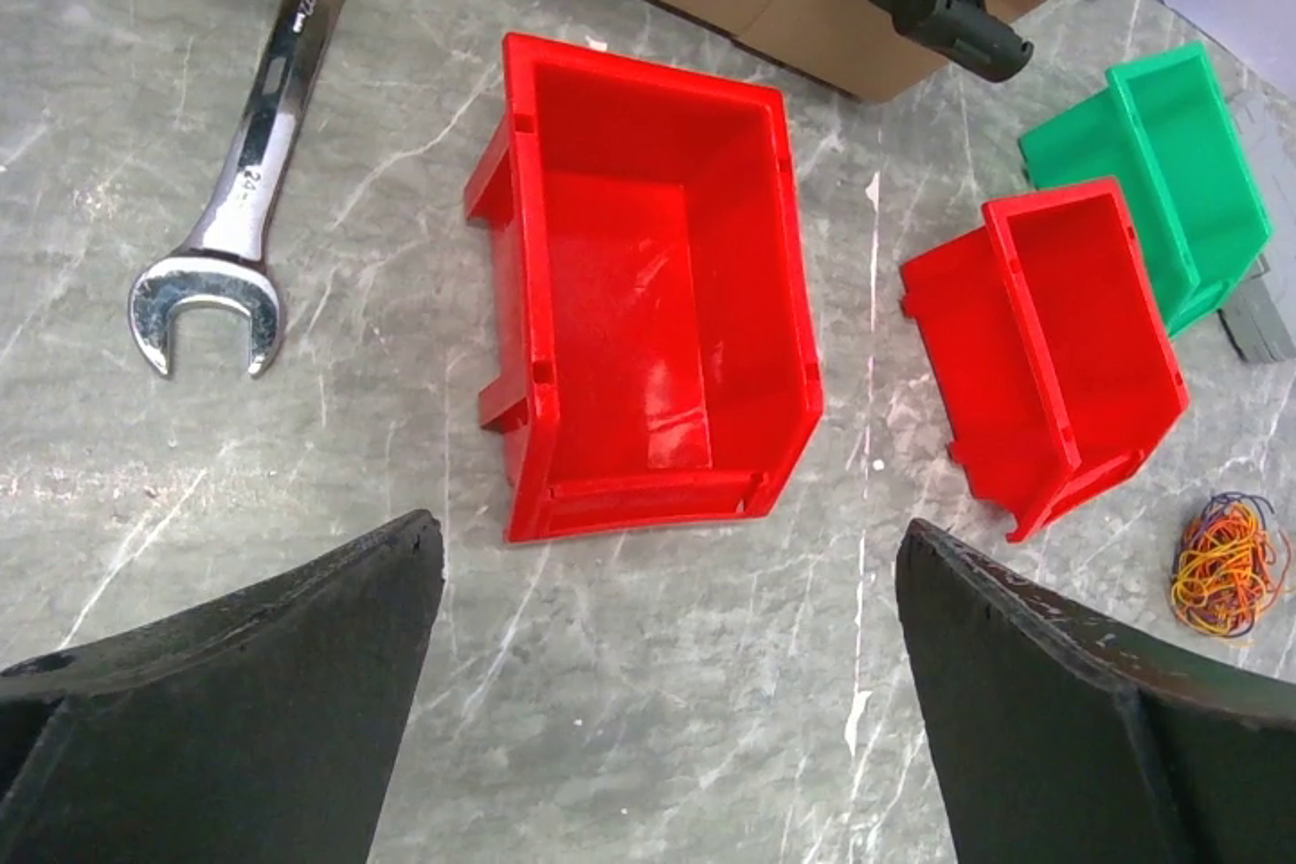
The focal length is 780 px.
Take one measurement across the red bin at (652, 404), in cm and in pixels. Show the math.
Real size ~ 18.4 cm
Opposite edges: (614, 56), (663, 522)
Apparent size = sqrt((663 - 614)**2 + (522 - 56)**2) = 469 px
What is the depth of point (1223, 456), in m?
0.603
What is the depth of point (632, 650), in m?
0.345
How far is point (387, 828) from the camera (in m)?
0.289
